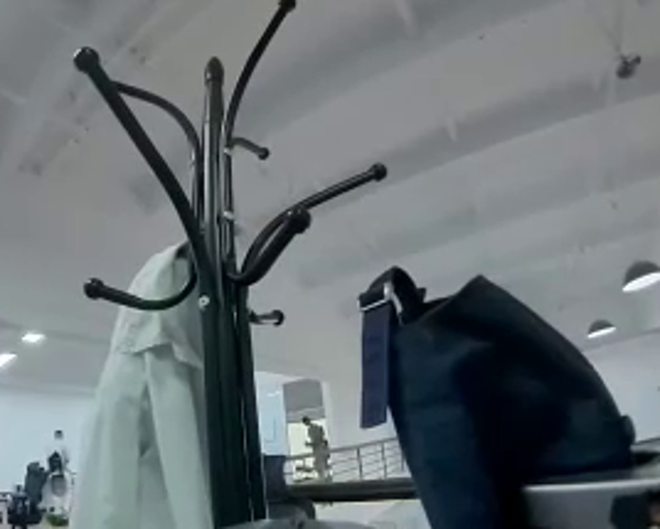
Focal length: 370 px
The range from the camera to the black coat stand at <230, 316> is 0.33m.
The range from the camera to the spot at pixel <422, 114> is 3.34m.
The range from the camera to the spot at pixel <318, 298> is 6.10m.
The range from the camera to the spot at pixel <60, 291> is 2.77m.
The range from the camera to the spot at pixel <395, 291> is 0.23m.
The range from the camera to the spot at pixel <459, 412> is 0.17m.
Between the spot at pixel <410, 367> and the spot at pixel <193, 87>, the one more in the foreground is the spot at pixel <410, 367>.
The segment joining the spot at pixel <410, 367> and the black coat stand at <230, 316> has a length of 0.19m.
